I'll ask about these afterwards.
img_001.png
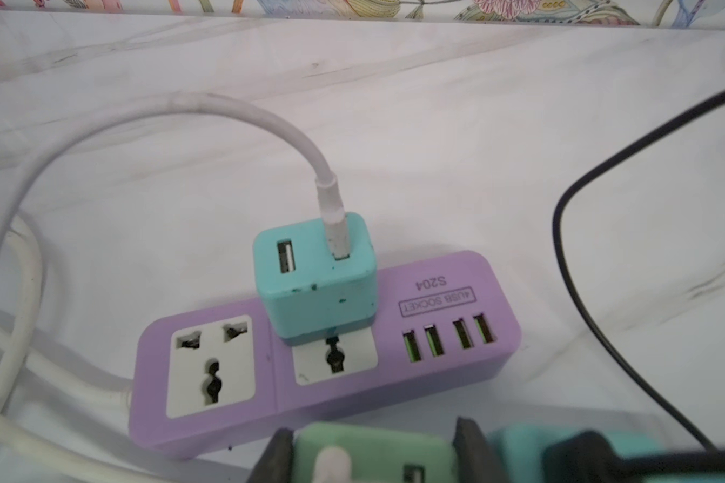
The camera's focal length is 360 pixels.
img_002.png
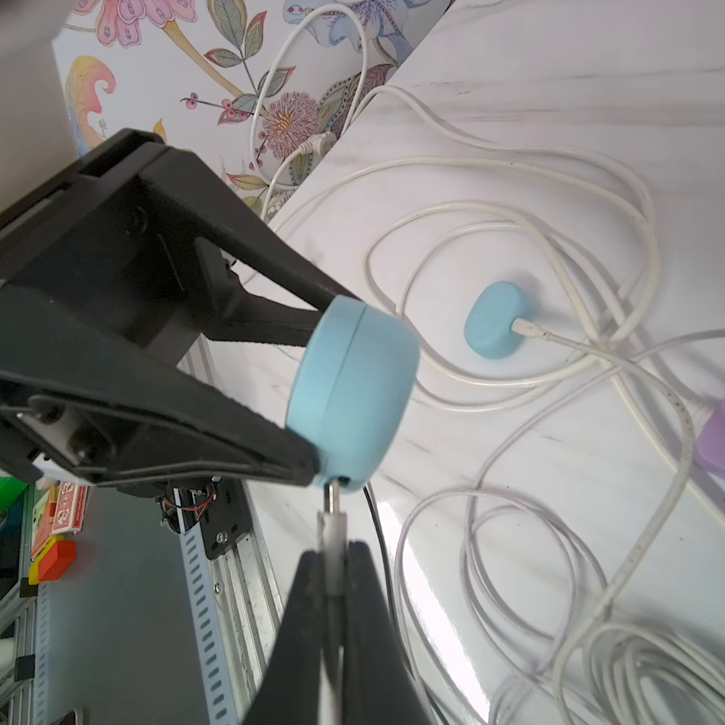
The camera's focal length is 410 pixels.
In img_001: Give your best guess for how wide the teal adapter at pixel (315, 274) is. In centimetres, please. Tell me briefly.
Around 3.9 centimeters, I'd say.
